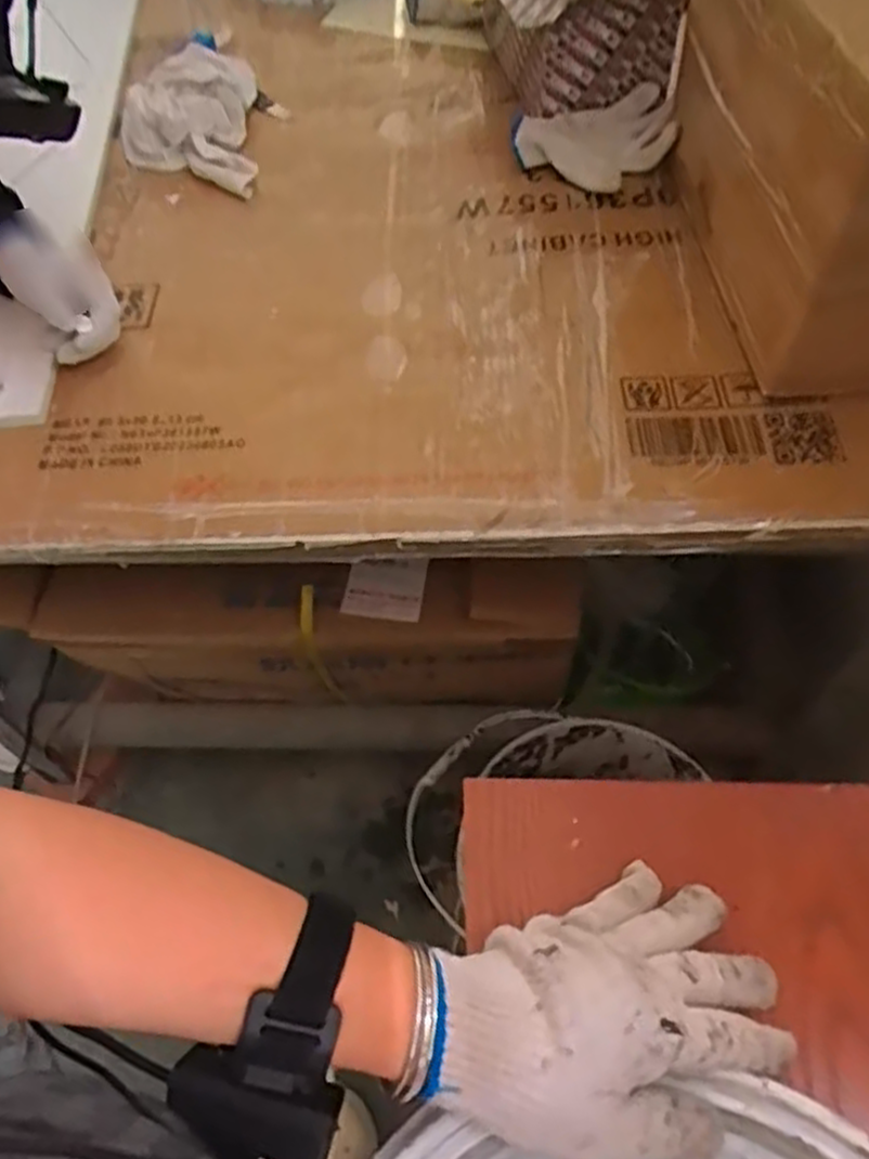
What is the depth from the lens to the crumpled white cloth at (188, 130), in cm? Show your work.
Edges: (197, 41), (197, 177)
True size parallel to the image plane ≈ 13.8 cm
Apparent size = 177 − 41 = 136 px
Focal length ≈ 830 px
Distance from the camera = focal length × true size ÷ apparent size = 830 × 13.8 ÷ 136 = 84.2 cm
